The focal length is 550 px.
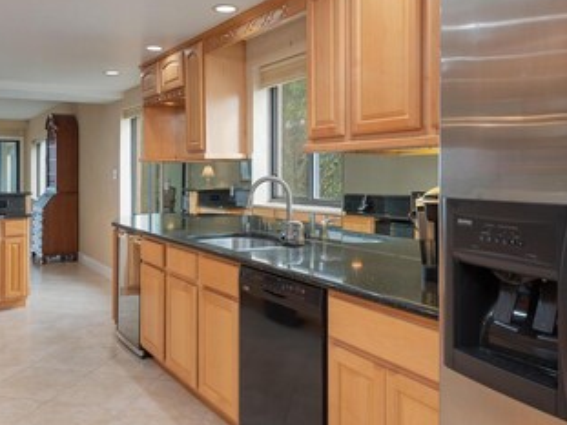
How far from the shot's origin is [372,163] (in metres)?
2.76

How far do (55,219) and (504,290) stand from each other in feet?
25.8

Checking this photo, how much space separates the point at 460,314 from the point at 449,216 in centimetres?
24

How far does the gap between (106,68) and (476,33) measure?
441 cm

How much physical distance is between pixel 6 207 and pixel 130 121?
191 centimetres

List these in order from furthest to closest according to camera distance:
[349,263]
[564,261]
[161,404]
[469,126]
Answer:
[161,404]
[349,263]
[469,126]
[564,261]

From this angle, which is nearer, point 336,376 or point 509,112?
point 509,112

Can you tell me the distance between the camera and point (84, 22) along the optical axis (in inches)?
138

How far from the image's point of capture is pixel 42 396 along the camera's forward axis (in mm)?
3154

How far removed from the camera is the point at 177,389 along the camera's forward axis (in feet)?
10.8

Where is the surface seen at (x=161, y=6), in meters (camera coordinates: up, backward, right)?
(1.22, -3.16, -0.72)

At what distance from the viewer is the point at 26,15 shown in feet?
10.9

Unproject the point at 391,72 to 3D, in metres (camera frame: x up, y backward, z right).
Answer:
(0.57, -2.24, 0.43)

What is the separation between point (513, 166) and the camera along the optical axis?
1.21 meters

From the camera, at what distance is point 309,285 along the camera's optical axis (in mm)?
2117

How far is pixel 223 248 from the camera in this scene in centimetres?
275

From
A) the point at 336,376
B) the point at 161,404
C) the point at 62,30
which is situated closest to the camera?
the point at 336,376

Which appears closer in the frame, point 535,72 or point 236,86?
point 535,72

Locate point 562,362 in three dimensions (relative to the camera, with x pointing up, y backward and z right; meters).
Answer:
(-0.28, -1.09, 0.52)

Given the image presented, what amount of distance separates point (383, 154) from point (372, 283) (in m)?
0.88

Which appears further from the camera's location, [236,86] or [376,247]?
[236,86]

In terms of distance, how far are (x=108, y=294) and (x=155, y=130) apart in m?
2.14

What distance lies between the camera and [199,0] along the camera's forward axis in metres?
3.09
